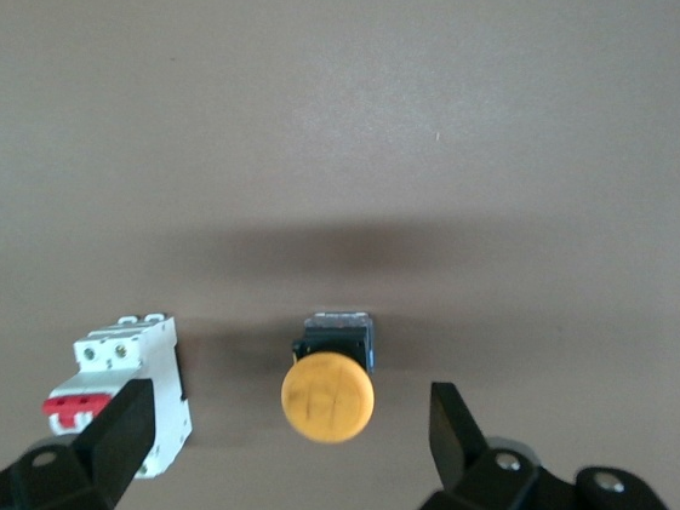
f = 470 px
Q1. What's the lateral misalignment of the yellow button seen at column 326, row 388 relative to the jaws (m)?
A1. right: 0.011 m

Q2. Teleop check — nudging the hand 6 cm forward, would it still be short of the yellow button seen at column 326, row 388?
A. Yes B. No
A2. B

